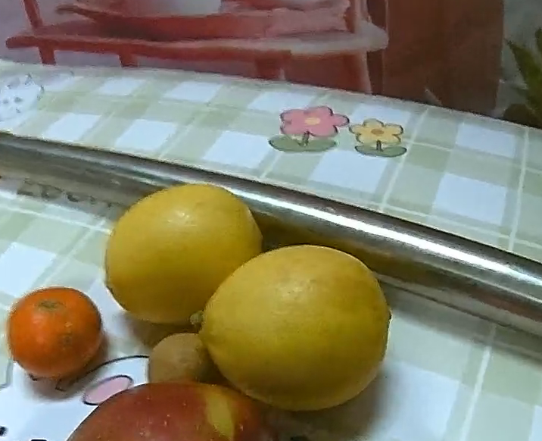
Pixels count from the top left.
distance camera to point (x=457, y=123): 33.2 centimetres
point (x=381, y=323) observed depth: 17.7 centimetres
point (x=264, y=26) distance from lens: 55.7 centimetres
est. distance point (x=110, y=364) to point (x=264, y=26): 43.0 centimetres
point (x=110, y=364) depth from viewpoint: 21.7 centimetres
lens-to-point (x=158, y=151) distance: 33.3 centimetres
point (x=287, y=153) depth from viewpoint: 31.7 centimetres
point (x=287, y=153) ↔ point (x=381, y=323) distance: 15.9 centimetres
